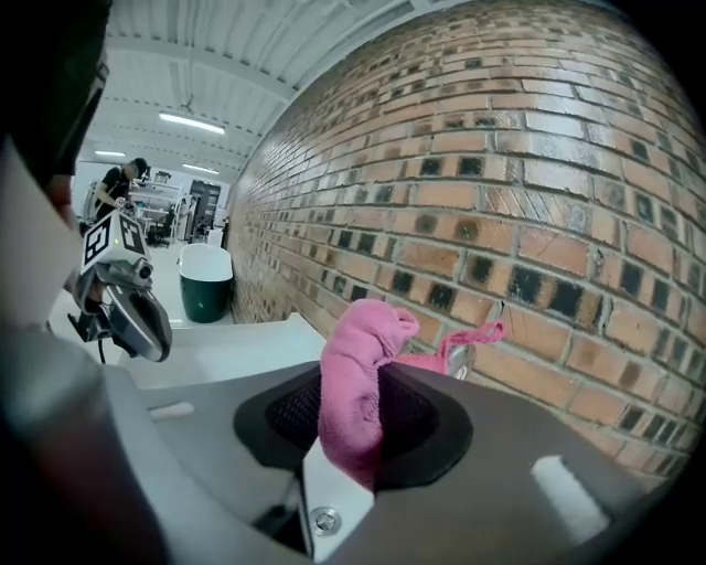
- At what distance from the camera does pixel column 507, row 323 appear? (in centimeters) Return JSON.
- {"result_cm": 18.8}
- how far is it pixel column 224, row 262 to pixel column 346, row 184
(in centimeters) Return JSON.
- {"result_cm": 213.2}
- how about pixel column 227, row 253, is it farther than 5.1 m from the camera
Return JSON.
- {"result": false}
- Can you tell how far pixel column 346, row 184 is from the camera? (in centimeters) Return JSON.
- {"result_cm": 44.5}
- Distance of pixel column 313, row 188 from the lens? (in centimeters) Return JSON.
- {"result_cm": 57.5}
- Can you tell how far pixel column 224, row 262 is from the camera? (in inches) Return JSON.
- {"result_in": 71.2}
